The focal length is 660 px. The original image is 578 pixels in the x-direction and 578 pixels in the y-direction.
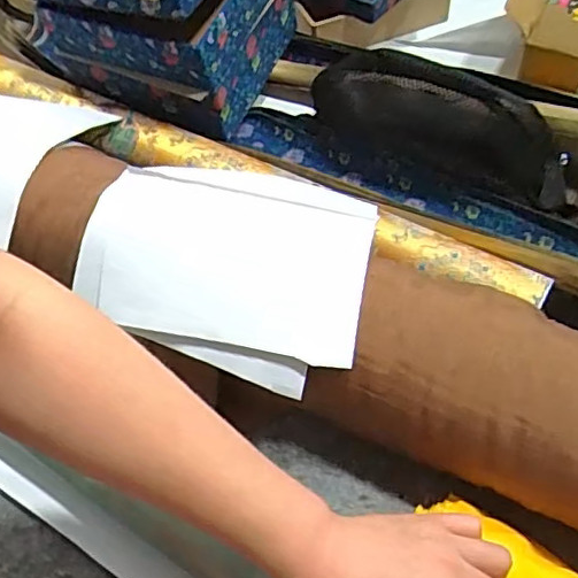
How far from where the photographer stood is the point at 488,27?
0.74 m

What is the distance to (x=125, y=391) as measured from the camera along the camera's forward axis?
350 millimetres

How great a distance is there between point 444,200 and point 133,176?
0.29 m

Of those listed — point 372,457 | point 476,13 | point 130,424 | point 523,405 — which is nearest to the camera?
point 130,424

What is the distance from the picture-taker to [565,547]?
1.523 ft

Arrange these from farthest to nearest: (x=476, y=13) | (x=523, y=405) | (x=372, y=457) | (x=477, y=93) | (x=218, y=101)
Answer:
(x=476, y=13), (x=218, y=101), (x=477, y=93), (x=372, y=457), (x=523, y=405)

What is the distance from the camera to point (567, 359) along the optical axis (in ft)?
1.42

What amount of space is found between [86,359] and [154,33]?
39.7 cm

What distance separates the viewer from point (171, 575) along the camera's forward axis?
1.523ft

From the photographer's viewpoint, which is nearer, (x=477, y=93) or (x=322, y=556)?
(x=322, y=556)

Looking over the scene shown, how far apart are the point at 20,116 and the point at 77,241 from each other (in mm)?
233

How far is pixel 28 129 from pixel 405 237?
1.371ft

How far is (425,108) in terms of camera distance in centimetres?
60.6

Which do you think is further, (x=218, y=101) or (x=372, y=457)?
(x=218, y=101)

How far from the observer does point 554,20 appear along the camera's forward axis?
675 mm

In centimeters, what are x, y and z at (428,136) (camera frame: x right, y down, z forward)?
(13.5, -14.8, 63.0)

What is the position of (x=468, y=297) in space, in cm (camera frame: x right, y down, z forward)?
(13.0, 0.6, 47.4)

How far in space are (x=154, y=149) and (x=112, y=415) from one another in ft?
1.25

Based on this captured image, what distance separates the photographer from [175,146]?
657 millimetres

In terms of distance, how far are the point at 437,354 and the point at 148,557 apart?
25.0 centimetres

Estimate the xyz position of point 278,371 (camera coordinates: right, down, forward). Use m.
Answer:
(-0.007, 0.060, 0.477)

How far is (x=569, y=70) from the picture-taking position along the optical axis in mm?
651
